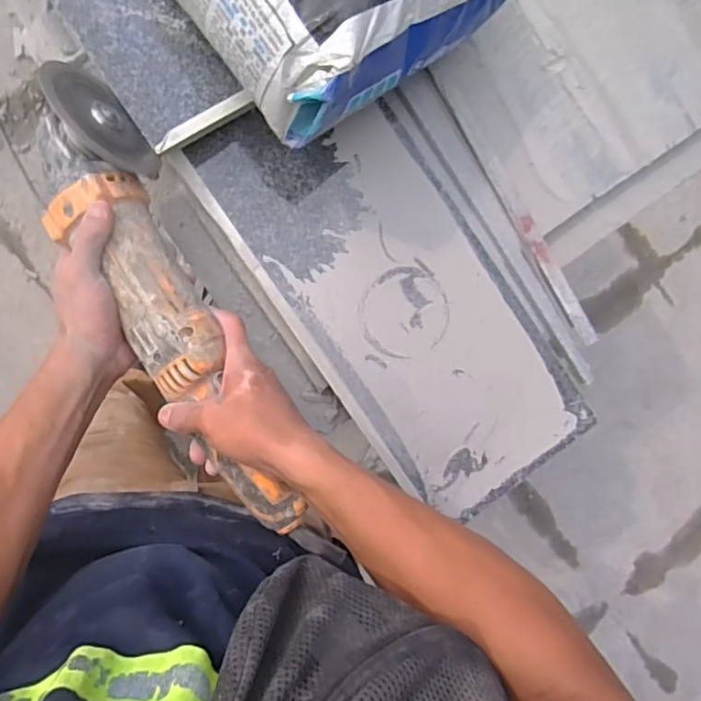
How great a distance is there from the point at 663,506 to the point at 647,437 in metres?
0.170

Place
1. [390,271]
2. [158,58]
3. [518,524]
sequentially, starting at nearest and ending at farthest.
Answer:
1. [158,58]
2. [390,271]
3. [518,524]

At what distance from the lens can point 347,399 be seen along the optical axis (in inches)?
21.47

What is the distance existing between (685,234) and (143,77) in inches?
55.19

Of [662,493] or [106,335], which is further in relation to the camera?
[662,493]

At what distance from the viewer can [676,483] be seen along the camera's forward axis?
55.74 inches

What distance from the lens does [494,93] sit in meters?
0.568

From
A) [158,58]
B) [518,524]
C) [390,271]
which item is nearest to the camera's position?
[158,58]

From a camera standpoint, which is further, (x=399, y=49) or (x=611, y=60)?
(x=611, y=60)

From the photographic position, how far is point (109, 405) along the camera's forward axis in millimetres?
762

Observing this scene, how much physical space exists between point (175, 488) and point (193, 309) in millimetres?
245

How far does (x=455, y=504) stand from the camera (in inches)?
22.20

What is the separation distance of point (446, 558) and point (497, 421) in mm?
236

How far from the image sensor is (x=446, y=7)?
42.2cm

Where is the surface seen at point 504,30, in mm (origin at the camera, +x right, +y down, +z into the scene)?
(158, -330, 574)

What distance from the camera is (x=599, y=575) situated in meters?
1.405

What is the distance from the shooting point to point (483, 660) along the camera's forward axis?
1.026ft

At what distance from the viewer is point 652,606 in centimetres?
142.3

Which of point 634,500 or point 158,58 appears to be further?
point 634,500

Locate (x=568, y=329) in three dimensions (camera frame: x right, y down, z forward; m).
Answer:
(0.222, -0.022, 0.586)

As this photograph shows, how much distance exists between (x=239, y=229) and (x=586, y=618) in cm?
133.0

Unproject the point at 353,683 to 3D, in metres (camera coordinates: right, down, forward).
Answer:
(0.001, 0.142, 0.244)

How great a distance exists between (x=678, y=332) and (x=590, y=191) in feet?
3.258
